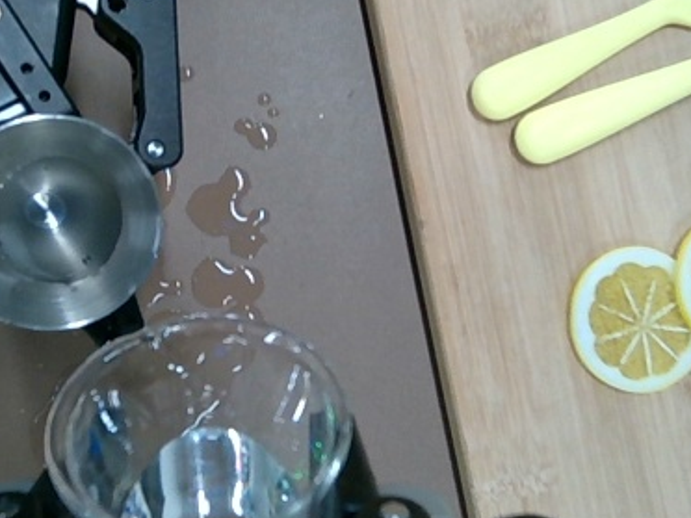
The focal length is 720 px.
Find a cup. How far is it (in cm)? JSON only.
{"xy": [201, 431], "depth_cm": 14.3}
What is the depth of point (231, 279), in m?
0.303
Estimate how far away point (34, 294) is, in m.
0.160
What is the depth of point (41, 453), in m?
0.294
